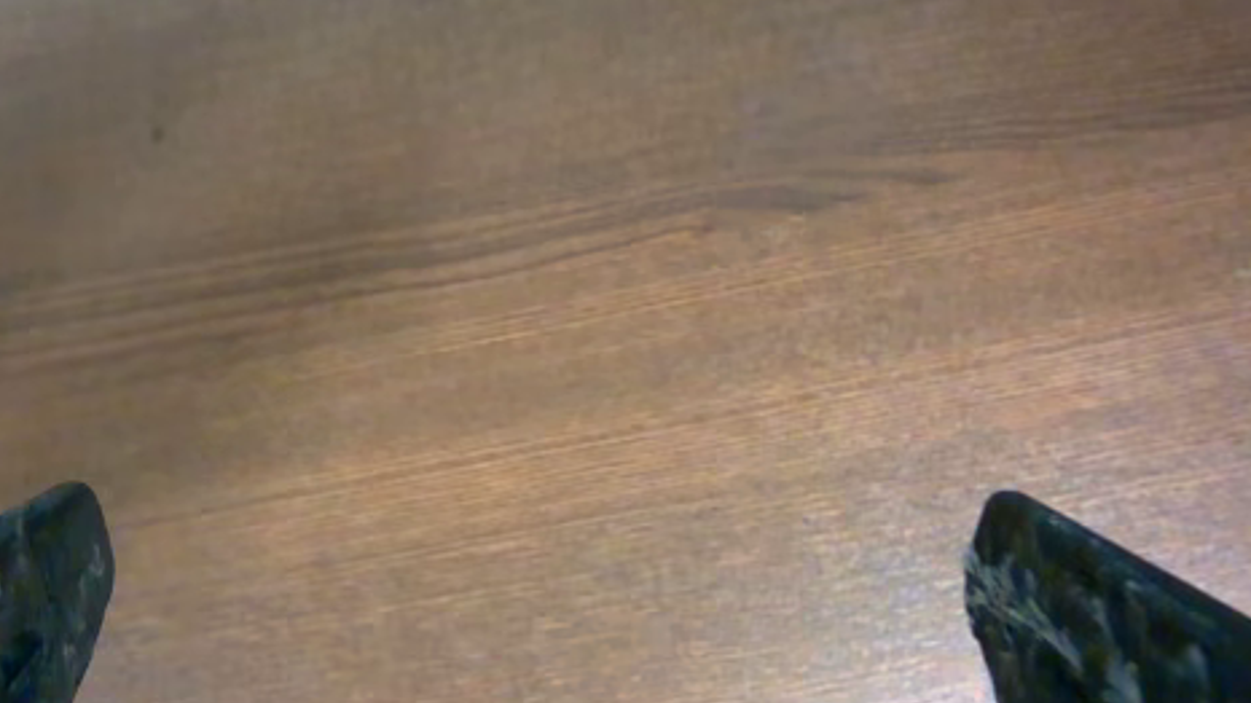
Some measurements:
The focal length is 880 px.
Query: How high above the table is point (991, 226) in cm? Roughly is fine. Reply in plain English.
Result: It's 0 cm up.
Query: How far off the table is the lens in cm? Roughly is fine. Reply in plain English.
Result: The camera is at 33 cm.
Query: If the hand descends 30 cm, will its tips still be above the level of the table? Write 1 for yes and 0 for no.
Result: 0
